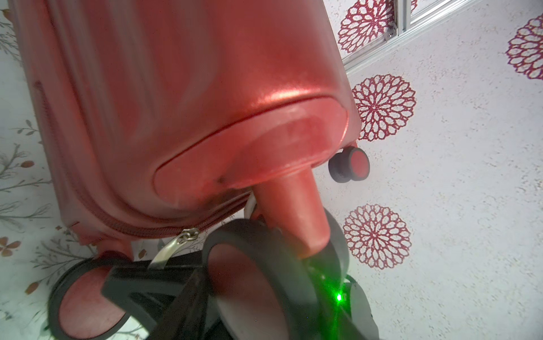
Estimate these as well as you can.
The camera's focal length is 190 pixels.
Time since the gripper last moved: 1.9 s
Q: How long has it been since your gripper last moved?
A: 1.9 seconds
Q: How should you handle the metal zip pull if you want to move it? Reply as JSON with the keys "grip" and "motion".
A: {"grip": "pinch the pull tab firmly", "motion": "draw it gently along the line of the zip"}
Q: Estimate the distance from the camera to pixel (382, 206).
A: 56.9 centimetres
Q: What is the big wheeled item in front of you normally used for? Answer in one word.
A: Travel
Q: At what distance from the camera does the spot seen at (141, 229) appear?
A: 13.6 centimetres
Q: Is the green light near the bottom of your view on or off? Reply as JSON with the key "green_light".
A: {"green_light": "on"}
